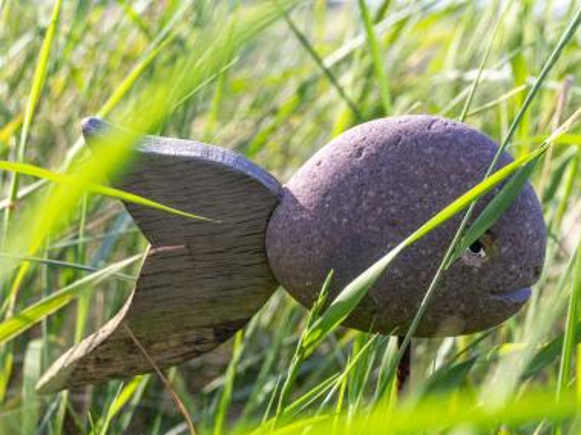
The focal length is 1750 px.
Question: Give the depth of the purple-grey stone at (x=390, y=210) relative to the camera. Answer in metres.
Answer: 0.865

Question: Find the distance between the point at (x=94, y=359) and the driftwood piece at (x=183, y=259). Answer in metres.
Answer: 0.079

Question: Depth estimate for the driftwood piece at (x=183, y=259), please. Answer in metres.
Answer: 0.894

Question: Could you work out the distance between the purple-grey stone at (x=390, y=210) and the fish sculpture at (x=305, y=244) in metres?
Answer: 0.046

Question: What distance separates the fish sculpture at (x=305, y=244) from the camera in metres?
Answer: 0.874

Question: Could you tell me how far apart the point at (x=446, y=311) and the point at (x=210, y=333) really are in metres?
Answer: 0.129

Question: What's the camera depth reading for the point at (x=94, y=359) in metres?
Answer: 0.925

